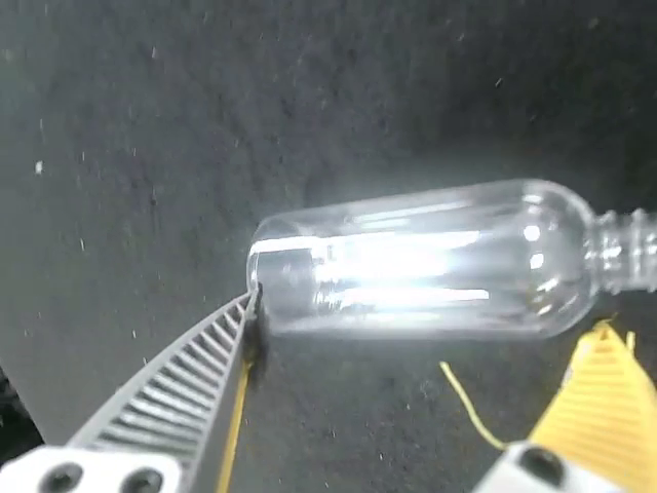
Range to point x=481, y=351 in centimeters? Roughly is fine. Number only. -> 20
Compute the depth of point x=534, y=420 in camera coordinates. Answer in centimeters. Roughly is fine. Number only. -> 19
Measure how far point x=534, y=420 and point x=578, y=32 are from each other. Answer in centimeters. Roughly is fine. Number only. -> 15
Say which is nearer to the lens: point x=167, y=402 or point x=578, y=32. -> point x=167, y=402
